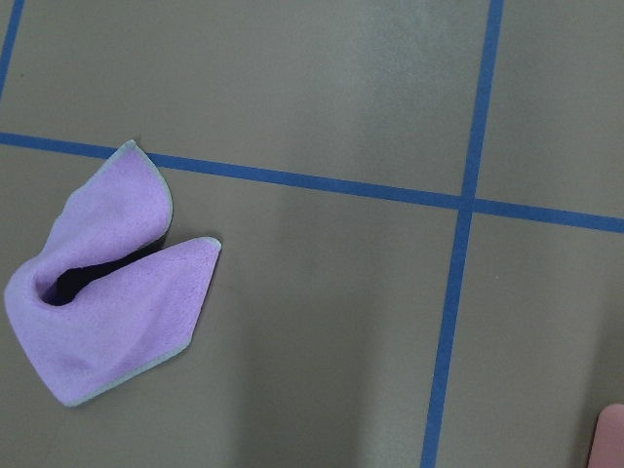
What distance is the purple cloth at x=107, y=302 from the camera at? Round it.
From the lens, the purple cloth at x=107, y=302 is about 28 centimeters away.
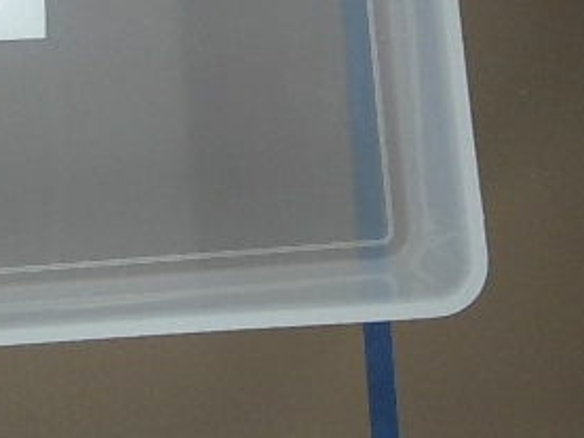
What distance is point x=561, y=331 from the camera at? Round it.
From the lens, point x=561, y=331 is about 36 centimeters away.
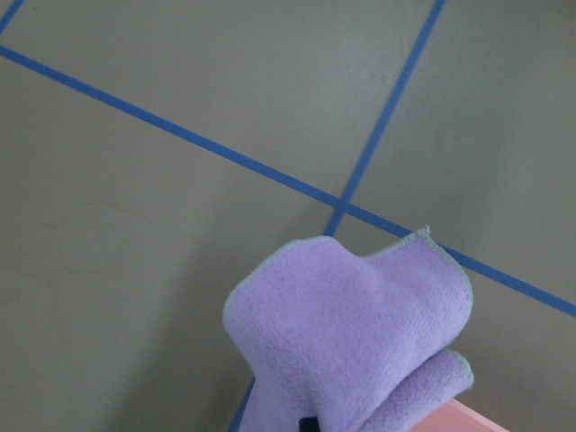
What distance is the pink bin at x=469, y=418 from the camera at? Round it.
From the lens, the pink bin at x=469, y=418 is about 28 centimeters away.
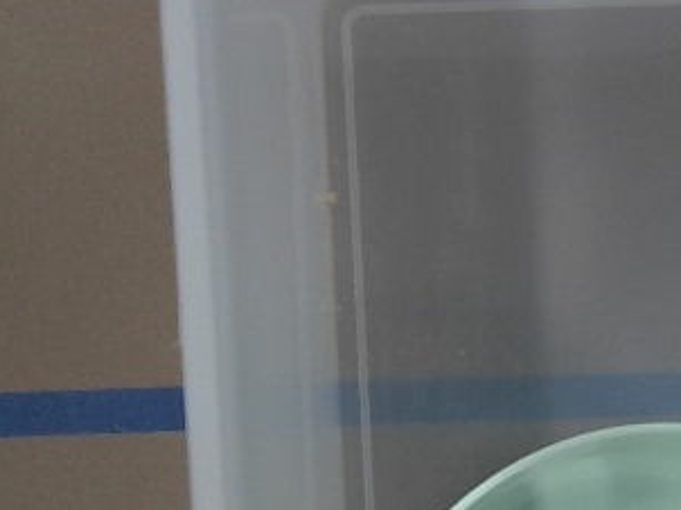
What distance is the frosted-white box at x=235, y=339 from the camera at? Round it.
From the lens, the frosted-white box at x=235, y=339 is about 15 centimeters away.
